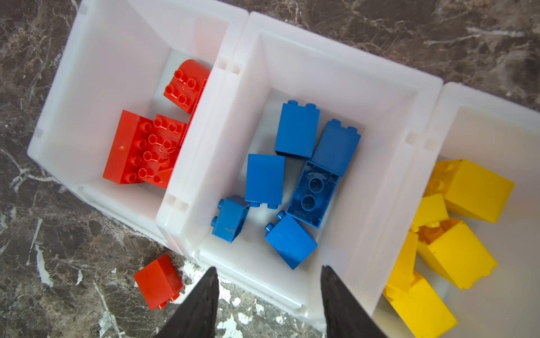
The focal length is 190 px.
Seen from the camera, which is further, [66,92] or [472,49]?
[472,49]

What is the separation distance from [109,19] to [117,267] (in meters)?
0.227

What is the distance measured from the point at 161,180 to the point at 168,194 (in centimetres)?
7.3

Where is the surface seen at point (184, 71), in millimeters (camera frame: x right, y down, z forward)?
(-83, -90, 186)

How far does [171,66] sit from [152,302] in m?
0.232

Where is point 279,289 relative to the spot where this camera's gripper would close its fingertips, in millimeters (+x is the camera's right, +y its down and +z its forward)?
(10, 37, 54)

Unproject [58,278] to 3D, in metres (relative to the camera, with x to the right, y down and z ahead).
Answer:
(-0.248, 0.120, 0.222)

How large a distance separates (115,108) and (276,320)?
247 mm

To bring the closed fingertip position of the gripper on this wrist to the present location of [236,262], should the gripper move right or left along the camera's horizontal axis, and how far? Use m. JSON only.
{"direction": "left", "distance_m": 0.025}

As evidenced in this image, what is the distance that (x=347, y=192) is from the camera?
0.525 feet

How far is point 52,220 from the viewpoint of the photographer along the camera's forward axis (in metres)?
0.225

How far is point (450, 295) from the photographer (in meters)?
0.169

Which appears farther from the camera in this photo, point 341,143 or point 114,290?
point 114,290

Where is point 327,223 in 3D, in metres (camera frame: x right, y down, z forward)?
(0.056, 0.049, 0.182)

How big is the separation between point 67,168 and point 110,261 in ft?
0.382

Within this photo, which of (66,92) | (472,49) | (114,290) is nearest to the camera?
(66,92)

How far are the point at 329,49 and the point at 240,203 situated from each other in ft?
0.412

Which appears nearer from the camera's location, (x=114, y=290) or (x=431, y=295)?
(x=431, y=295)

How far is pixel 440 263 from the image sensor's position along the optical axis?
0.143m

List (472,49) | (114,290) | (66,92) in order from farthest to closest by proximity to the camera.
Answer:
(114,290)
(472,49)
(66,92)

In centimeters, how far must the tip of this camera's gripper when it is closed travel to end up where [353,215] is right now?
7.2

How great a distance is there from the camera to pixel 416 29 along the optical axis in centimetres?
18.2

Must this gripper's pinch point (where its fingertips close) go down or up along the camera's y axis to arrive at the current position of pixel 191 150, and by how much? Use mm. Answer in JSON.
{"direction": "up", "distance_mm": 61}

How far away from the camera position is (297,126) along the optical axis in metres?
0.158

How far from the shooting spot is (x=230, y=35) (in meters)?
0.120

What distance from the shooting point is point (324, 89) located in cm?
15.0

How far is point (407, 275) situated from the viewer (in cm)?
12.5
